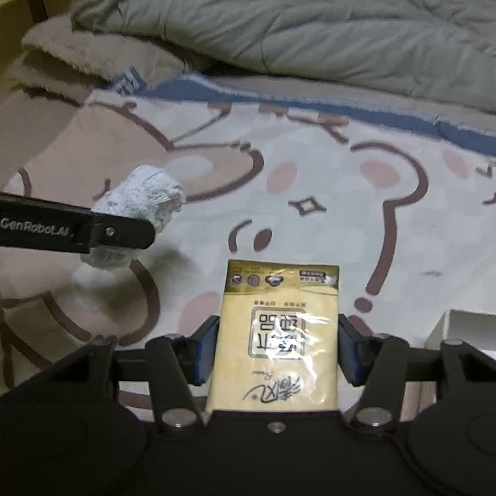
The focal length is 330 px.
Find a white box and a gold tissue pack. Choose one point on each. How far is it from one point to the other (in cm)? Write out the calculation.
White box: pixel (494, 327), depth: about 19.3 cm
Gold tissue pack: pixel (279, 331), depth: about 11.8 cm
Offset across the image: about 15.4 cm
Depth offset = 19.3 - 11.8 = 7.5 cm
Total distance = sqrt(offset across the image^2 + depth offset^2) = sqrt(15.4^2 + 7.5^2) = 17.1 cm
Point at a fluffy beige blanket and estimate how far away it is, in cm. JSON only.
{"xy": [93, 55], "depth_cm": 49.3}
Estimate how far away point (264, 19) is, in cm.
49.7
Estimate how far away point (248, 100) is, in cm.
45.3
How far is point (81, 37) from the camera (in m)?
0.485
